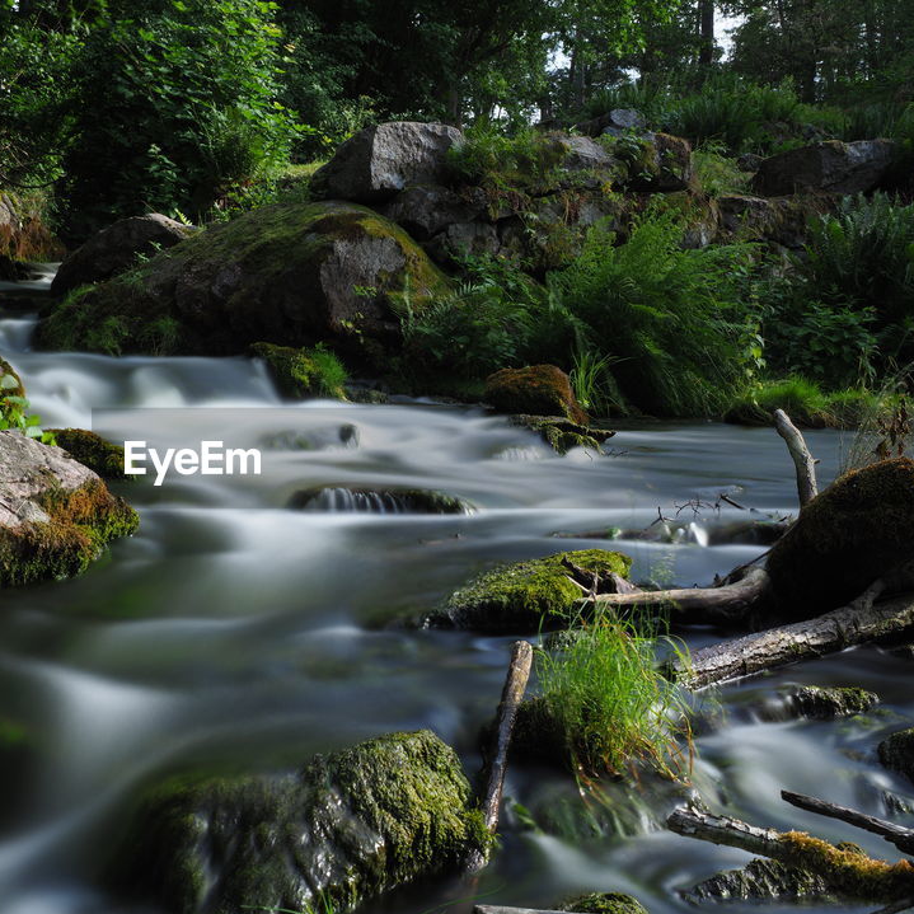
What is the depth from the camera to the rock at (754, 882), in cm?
232.4
